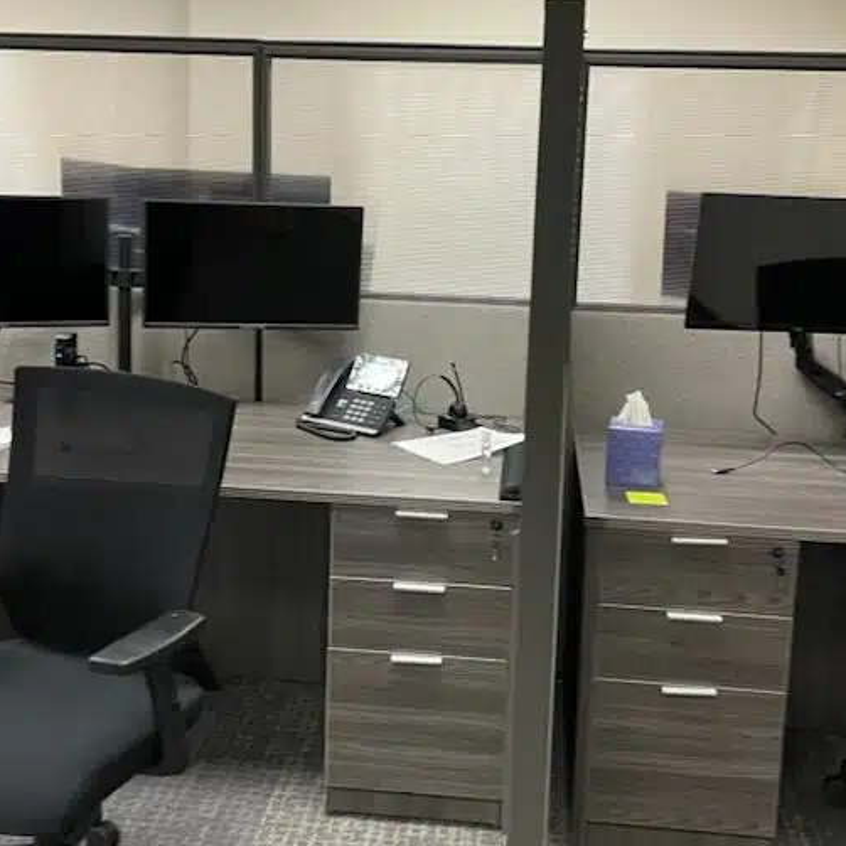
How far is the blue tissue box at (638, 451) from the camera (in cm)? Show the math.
Opposite edges: (634, 425), (634, 490)
Actual size across the view ≈ 13.5 cm
Size in the image = 490 − 425 = 65 px
Focal length ≈ 1160 px
Distance = focal length × actual size ÷ size in the image = 1160 × 13.5 ÷ 65 = 240.9 cm
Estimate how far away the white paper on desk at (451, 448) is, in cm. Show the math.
Opposite edges: (405, 452), (523, 434)
Actual size across the view ≈ 27.5 cm
Size in the image = √((523 − 405)² + (452 − 434)²) = 119 px
Distance = focal length × actual size ÷ size in the image = 1160 × 27.5 ÷ 119 = 268.1 cm
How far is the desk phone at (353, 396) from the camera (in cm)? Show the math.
Opposite edges: (296, 421), (403, 421)
Actual size across the view ≈ 26.0 cm
Size in the image = 403 − 296 = 107 px
Distance = focal length × actual size ÷ size in the image = 1160 × 26.0 ÷ 107 = 281.9 cm
